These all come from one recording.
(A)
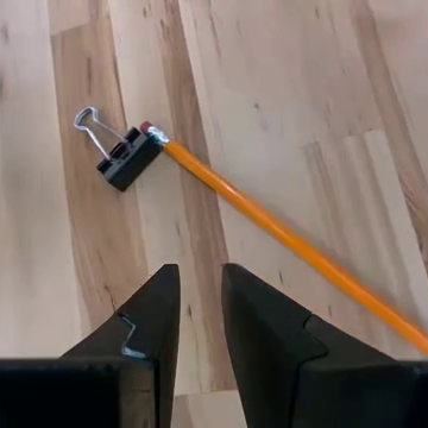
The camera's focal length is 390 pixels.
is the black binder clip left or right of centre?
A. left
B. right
A.
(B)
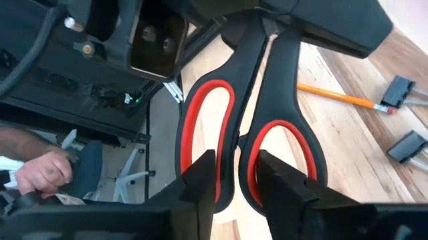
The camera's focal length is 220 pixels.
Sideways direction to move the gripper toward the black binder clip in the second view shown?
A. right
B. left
A.
